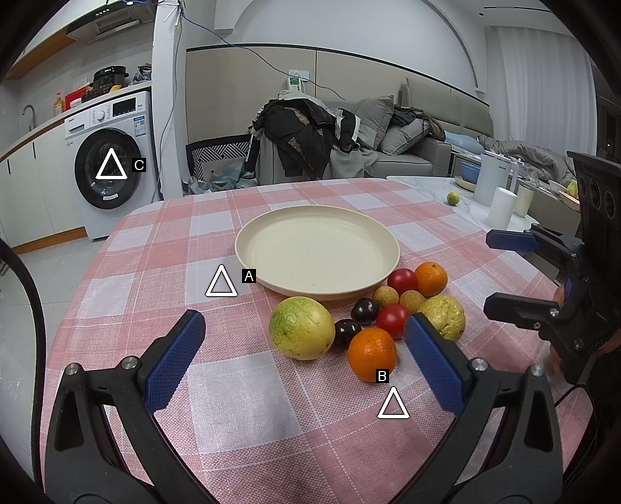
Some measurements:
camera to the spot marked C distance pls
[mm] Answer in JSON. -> {"answer_mm": 1098}
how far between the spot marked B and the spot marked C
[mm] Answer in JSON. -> {"answer_mm": 1737}
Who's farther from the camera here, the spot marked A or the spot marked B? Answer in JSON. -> {"answer": "spot marked A"}
